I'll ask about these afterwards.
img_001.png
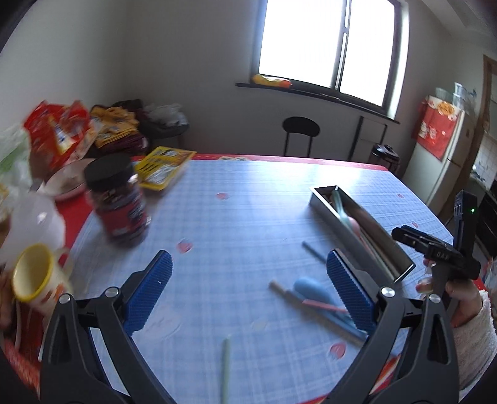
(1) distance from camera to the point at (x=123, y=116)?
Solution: Looks like 73.8 cm.
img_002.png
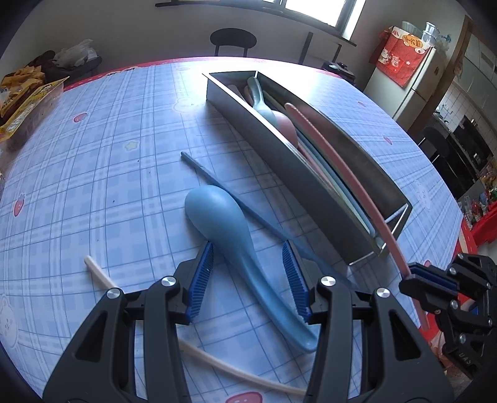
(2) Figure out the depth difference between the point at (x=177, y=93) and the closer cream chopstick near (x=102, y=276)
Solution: Around 14.9 cm deeper.
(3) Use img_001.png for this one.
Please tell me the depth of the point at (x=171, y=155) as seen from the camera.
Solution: It's 49.1 cm away.
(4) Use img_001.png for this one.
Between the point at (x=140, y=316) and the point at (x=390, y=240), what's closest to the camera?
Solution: Looks like the point at (x=140, y=316).
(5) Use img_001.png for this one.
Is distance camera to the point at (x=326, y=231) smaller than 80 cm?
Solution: Yes
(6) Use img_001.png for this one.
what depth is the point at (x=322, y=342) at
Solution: 19.9 cm.
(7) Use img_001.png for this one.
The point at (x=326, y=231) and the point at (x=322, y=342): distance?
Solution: My estimate is 23.0 cm.
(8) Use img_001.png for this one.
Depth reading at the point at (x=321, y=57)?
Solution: It's 111.3 cm away.
